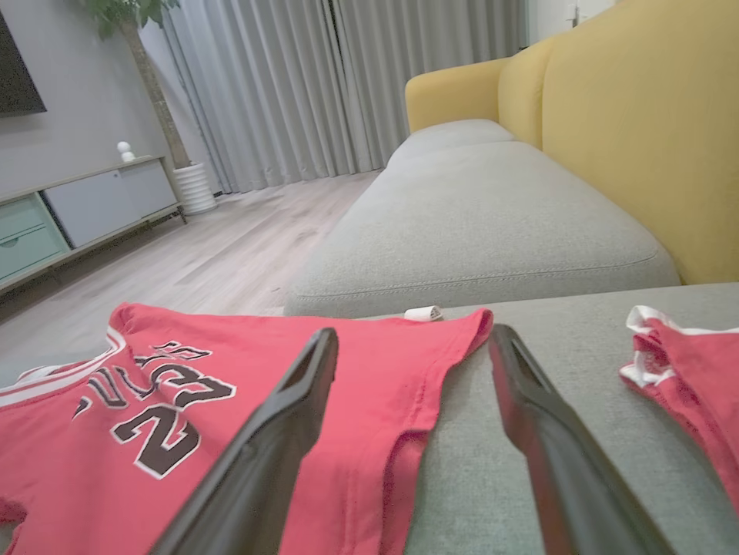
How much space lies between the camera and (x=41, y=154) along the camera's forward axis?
2.39m

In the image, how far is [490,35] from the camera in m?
3.01

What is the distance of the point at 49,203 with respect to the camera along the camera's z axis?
6.668ft

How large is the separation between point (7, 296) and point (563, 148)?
2731mm

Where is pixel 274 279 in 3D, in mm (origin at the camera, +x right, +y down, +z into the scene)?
(-377, 11, 1573)

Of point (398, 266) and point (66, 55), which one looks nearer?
point (398, 266)

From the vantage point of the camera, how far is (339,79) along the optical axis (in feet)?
11.04

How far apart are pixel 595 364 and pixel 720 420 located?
0.10 m

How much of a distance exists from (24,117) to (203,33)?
1.67 metres

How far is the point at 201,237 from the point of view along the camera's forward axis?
252.4 cm

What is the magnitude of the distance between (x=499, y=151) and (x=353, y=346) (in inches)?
41.53

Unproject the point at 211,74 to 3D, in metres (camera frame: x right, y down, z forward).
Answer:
(-1.354, -1.745, 3.536)

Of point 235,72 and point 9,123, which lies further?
point 235,72

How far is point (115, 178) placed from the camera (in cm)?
241.6

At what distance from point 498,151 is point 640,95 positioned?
0.59 meters

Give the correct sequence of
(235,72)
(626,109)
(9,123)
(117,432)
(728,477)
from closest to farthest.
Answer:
(728,477), (117,432), (626,109), (9,123), (235,72)

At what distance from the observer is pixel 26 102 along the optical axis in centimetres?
225.6

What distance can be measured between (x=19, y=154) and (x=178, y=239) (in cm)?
89.4

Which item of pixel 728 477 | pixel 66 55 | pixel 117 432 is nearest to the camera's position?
pixel 728 477

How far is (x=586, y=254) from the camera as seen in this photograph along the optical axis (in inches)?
18.40

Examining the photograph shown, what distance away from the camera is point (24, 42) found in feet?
7.71

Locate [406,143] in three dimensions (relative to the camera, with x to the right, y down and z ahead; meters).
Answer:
(0.191, -0.681, 1.995)

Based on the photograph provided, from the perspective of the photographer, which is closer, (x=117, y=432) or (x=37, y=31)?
(x=117, y=432)
